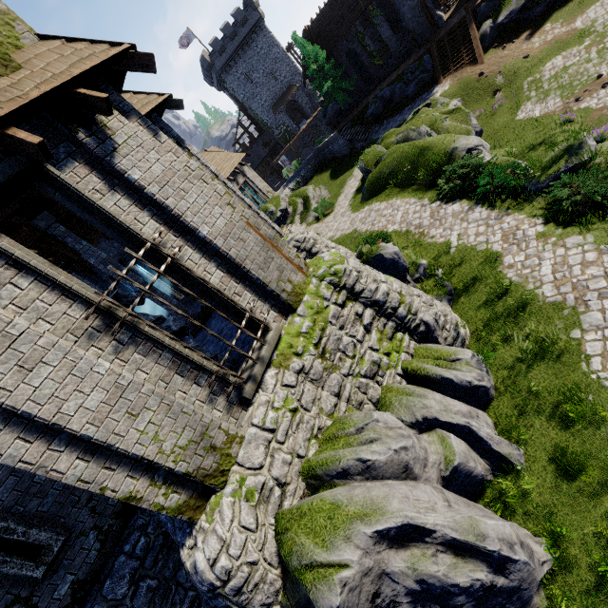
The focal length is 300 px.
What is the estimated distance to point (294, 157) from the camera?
174 feet

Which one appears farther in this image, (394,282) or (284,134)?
(284,134)

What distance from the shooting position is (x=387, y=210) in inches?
654

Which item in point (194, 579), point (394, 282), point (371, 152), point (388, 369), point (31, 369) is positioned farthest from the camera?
point (371, 152)

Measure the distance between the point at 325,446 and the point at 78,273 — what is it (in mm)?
21176

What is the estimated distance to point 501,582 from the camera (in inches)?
183

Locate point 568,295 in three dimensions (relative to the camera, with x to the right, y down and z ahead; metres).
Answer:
(7.02, -0.21, 8.07)

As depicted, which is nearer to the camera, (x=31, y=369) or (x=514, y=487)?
(x=31, y=369)

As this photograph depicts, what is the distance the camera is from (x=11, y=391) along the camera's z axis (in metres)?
3.85

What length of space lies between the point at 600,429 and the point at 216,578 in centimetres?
766

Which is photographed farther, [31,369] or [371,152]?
[371,152]

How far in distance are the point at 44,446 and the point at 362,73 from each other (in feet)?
142

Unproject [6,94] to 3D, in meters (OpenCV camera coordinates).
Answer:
(-4.33, -3.05, 4.42)

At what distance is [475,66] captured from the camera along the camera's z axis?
76.5ft

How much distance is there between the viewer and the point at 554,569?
5488 millimetres

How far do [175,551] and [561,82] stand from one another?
26.6m

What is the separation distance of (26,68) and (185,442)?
6.50 meters

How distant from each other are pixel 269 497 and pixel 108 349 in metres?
3.67

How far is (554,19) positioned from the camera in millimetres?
21188

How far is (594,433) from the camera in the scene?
20.3 feet

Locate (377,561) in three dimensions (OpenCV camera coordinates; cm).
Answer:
(109, 383, 451)

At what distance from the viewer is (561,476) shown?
616cm

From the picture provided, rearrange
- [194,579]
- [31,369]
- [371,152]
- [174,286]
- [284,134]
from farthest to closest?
[284,134], [371,152], [174,286], [194,579], [31,369]
